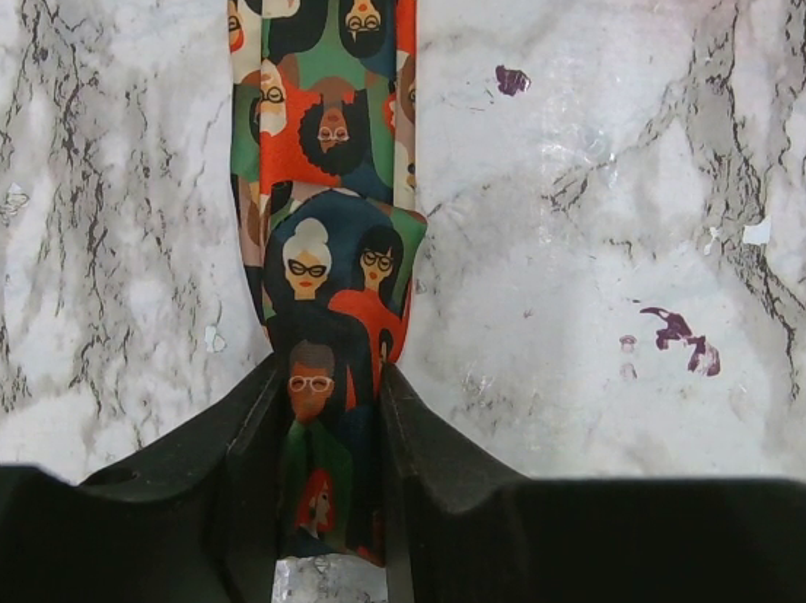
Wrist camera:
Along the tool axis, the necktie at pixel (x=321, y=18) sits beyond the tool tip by six centimetres.
